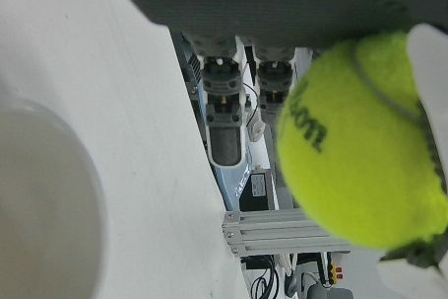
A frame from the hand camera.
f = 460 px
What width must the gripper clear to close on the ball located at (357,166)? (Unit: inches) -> 1.5 inches
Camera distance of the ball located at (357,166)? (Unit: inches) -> 4.1 inches
